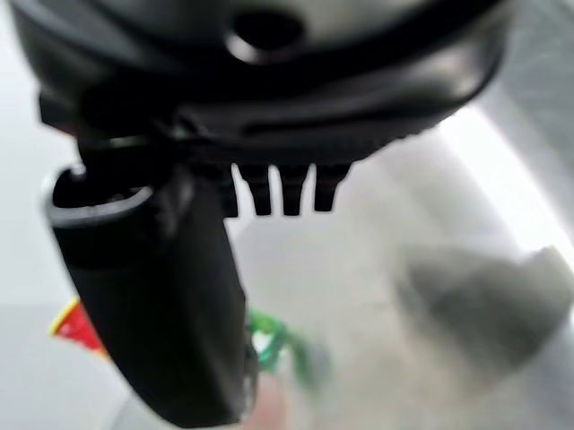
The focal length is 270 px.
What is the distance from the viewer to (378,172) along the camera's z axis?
23.2 cm

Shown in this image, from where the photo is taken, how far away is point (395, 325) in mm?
140

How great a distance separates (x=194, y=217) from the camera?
2.66 inches

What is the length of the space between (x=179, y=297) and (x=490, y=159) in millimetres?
156

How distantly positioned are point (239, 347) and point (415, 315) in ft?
0.303

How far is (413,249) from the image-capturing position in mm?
153

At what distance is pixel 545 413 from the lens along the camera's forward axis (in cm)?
8.1

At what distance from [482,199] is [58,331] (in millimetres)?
462

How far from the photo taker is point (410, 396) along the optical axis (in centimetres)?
11.5

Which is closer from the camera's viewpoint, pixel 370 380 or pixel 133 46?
pixel 133 46

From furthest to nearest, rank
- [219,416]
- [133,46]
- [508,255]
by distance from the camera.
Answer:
1. [508,255]
2. [219,416]
3. [133,46]

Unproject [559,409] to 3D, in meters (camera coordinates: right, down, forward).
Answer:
(0.082, 0.056, 0.079)

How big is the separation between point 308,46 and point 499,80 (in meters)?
0.164

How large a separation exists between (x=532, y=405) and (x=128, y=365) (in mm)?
118

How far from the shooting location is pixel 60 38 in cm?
4.6

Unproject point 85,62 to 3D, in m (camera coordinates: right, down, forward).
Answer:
(-0.036, -0.029, 0.048)

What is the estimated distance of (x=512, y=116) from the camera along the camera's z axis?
13.6cm

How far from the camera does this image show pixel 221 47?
53 millimetres

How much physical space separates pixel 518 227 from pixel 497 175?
0.032 meters

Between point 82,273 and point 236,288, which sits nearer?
point 82,273

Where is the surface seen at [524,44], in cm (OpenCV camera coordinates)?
(13.8, -10.4, 15.4)

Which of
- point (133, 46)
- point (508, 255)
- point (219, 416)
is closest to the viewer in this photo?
point (133, 46)
